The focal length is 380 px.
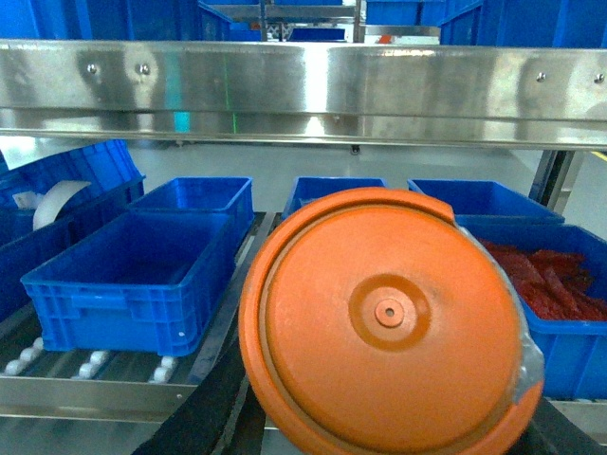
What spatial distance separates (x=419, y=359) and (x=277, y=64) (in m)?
0.380

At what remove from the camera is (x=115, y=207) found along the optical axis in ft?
4.272

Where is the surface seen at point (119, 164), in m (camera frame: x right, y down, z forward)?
(-0.684, -0.258, 1.355)

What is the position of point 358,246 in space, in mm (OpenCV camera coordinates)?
(8, 2, 66)

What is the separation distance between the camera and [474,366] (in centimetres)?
6.5

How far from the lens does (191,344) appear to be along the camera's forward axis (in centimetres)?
75.2

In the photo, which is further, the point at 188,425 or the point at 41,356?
the point at 41,356

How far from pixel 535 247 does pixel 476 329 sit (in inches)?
45.21

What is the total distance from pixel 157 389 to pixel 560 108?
714 mm

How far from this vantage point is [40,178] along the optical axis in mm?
1080

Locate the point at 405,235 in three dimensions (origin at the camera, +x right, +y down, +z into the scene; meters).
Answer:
(0.017, 0.000, 0.067)

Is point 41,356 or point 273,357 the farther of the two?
point 41,356

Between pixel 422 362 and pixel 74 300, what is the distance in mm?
777

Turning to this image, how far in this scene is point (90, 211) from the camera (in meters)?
1.164

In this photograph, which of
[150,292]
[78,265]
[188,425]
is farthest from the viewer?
[78,265]

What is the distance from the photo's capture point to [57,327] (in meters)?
0.734

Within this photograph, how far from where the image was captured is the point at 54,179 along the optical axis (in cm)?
108.5

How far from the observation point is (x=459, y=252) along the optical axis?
6.7cm

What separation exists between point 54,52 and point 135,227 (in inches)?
29.45

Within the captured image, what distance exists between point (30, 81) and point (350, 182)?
1.123m

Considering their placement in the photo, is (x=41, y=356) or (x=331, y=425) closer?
(x=331, y=425)

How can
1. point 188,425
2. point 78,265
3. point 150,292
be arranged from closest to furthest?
point 188,425 < point 150,292 < point 78,265

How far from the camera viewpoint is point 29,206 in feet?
3.635
